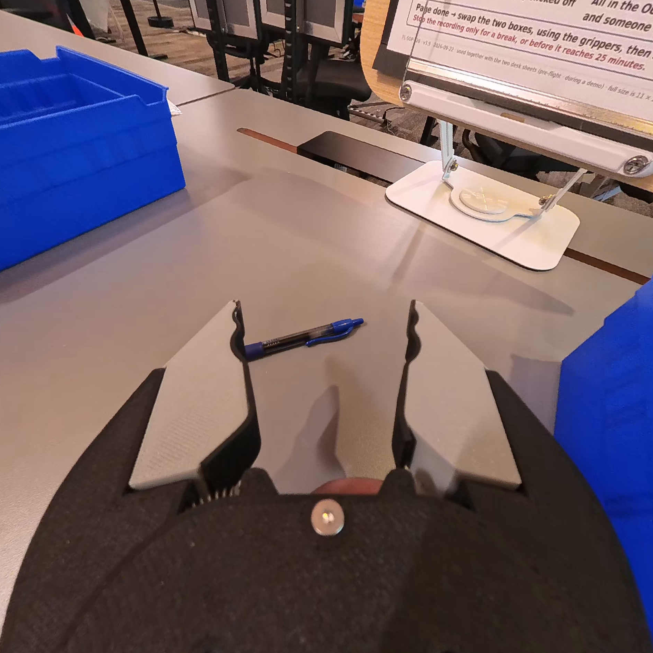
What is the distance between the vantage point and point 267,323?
0.802ft

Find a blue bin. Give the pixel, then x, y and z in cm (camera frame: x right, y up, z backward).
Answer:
(615, 407), at (16.1, -4.5, -15.4)

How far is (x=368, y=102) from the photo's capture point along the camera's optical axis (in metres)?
2.826

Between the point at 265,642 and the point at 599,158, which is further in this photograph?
the point at 599,158

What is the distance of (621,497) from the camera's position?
5.10 inches

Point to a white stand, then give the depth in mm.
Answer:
(483, 214), 356 mm

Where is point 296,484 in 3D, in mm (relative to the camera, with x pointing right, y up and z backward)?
(-19, -98, -173)

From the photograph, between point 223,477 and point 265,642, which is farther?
point 223,477

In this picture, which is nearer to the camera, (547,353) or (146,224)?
(547,353)

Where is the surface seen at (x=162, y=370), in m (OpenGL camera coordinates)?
(-0.051, -0.014, -0.087)

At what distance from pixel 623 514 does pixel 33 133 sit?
0.451m

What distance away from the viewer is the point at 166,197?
349 millimetres

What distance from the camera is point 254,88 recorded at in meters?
2.535

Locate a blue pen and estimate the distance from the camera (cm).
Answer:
[303, 338], 23.1 cm

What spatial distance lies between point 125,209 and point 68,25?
1.991 meters

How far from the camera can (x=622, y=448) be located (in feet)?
0.456

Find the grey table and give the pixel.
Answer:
[318, 246]

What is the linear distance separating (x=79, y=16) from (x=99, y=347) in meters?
5.212

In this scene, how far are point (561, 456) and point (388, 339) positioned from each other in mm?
179

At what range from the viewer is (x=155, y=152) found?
0.307 metres

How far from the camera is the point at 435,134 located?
96.04 inches
